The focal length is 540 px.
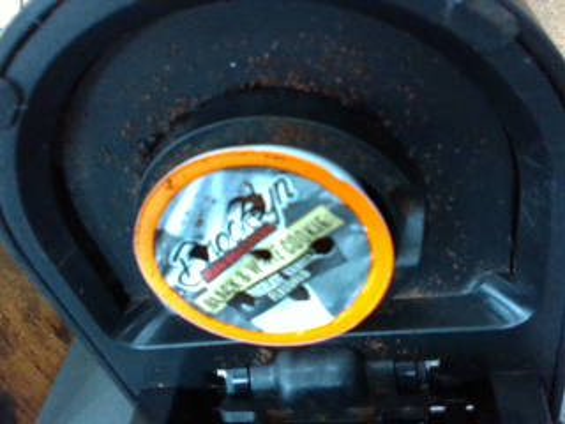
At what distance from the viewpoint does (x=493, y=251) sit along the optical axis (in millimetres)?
118

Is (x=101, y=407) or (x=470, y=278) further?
(x=101, y=407)

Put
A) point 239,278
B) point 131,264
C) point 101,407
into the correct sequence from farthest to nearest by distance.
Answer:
point 101,407 → point 131,264 → point 239,278

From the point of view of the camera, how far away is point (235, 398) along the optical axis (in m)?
0.14

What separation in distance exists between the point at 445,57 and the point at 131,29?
0.05 metres

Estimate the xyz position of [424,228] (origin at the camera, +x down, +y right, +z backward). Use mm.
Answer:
(4, 28, -113)

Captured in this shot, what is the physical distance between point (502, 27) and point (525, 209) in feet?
0.13

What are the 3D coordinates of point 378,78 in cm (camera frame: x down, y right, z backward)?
(-2.3, 1.5, -9.3)

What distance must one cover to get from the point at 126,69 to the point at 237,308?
0.05 meters

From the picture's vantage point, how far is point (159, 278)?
0.11 metres

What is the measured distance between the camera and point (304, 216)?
97mm

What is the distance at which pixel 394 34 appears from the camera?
3.39 inches

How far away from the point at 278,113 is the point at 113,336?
8.0 cm

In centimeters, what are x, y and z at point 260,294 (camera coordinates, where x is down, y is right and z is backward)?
(1.7, -0.6, -11.1)

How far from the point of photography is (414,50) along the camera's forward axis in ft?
0.29

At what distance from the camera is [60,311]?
132mm

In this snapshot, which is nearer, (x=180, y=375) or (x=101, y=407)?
(x=180, y=375)

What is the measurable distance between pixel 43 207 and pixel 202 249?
3.6 centimetres

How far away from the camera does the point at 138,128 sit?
4.12 inches

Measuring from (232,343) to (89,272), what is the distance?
39mm

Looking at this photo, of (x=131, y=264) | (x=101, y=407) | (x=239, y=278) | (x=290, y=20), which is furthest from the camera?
(x=101, y=407)

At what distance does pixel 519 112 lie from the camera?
88 millimetres

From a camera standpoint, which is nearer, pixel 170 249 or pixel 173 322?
pixel 170 249
